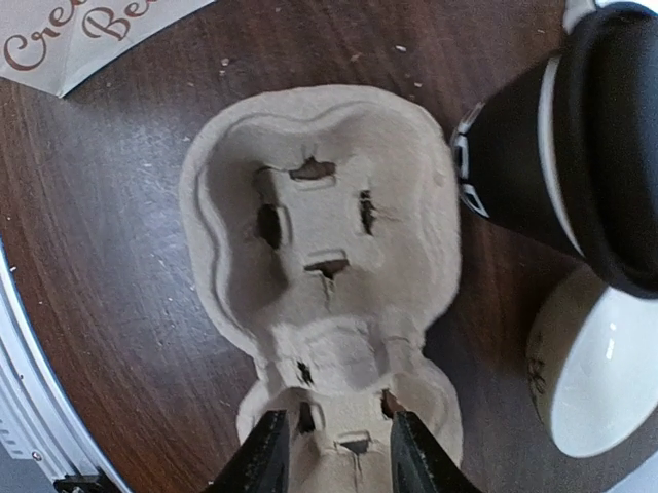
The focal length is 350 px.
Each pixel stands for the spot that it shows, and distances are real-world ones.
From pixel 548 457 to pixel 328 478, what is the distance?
0.19m

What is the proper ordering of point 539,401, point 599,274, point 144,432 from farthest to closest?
point 144,432 → point 539,401 → point 599,274

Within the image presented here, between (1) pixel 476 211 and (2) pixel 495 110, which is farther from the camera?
(1) pixel 476 211

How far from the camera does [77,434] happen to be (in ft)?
0.59

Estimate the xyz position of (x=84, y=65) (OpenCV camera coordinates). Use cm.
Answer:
(-13.5, -9.7, 13.8)

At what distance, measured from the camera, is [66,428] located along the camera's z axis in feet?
0.59

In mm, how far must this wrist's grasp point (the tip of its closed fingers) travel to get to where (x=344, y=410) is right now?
101

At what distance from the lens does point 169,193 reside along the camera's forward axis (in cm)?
16.3

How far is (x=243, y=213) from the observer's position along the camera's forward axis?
14.8 centimetres

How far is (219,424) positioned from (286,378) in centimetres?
8.5

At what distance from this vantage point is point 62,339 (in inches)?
6.70

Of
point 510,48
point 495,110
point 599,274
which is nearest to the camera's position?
point 599,274

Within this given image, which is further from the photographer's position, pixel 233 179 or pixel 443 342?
pixel 443 342

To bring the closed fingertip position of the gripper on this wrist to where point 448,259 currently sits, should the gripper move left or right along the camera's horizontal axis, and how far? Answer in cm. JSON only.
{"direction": "right", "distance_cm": 4.3}

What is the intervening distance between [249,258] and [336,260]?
0.05m

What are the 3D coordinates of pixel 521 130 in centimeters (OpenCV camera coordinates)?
(5.6, -3.4, 9.0)

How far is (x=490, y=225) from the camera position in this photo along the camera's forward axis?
17.7 cm

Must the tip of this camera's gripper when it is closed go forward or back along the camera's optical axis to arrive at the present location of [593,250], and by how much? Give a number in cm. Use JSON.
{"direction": "back", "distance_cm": 2.5}

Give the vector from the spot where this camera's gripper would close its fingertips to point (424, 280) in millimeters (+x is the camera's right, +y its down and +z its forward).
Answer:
(35, -40, 45)

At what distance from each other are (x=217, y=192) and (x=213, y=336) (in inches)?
3.38

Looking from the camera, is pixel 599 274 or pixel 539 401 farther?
pixel 539 401

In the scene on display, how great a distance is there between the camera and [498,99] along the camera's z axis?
11.6cm

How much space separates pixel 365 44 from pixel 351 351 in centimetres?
14.7

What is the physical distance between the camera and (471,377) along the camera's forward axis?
0.19 metres

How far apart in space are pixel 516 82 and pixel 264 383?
154mm

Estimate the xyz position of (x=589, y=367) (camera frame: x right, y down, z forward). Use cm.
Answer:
(11.8, 5.7, 12.5)

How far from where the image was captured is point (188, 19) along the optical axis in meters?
0.15
